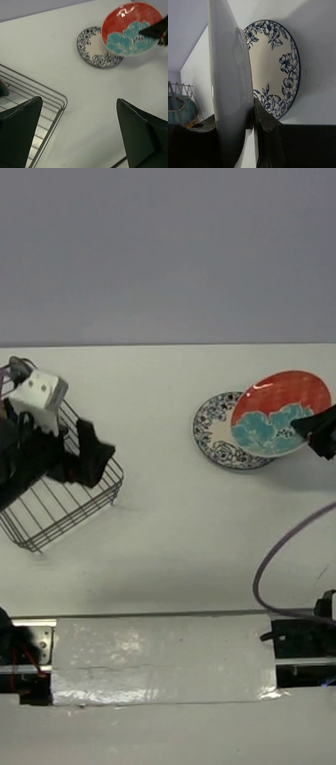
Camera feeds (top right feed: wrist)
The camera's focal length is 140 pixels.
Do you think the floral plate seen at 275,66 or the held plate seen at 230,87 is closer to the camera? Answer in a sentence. Of the two, the floral plate seen at 275,66 and the held plate seen at 230,87, the one nearest the camera is the held plate.
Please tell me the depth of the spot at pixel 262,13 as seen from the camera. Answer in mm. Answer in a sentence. Relative to the camera, the spot at pixel 262,13 sits at a depth of 303 mm.
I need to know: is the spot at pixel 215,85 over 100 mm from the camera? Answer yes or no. No.
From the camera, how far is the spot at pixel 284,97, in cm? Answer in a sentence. The distance between the lens and the spot at pixel 284,97 is 25.2 cm.
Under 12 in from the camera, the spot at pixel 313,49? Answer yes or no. Yes.
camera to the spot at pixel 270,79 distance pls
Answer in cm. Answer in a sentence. The spot at pixel 270,79 has a depth from the camera of 28.2 cm.
